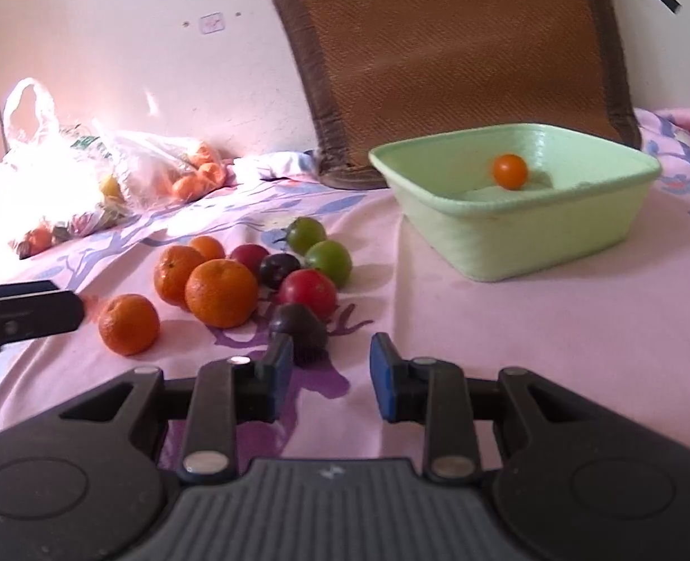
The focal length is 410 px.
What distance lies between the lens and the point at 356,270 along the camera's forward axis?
10.20 inches

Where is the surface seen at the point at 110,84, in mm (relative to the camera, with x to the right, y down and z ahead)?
(-346, -284, 498)

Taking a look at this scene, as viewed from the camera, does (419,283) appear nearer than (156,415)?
No

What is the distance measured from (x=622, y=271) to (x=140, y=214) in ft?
1.549

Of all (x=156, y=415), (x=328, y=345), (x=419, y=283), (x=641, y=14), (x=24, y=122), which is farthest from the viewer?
(x=24, y=122)

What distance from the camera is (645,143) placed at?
356mm

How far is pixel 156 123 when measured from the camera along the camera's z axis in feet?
1.715

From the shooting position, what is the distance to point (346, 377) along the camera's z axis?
0.594 feet

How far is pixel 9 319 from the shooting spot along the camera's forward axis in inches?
4.76

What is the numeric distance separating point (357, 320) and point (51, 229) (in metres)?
0.422

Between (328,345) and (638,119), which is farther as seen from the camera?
(638,119)

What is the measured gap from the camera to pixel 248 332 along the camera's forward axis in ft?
0.728

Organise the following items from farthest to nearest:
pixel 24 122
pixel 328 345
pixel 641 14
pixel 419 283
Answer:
pixel 24 122
pixel 641 14
pixel 419 283
pixel 328 345

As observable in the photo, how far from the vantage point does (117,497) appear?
0.149 feet

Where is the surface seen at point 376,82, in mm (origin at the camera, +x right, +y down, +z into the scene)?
(37, -220, 431)

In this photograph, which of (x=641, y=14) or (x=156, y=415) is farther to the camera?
(x=641, y=14)

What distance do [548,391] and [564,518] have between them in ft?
0.131

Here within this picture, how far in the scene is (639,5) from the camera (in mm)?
318

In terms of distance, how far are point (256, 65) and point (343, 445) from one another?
46.1 cm

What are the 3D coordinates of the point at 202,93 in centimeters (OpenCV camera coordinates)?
(-18.7, -24.3, 48.9)

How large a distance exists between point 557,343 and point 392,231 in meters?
0.155

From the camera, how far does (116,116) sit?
52.5cm

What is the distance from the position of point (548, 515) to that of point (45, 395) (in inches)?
9.79
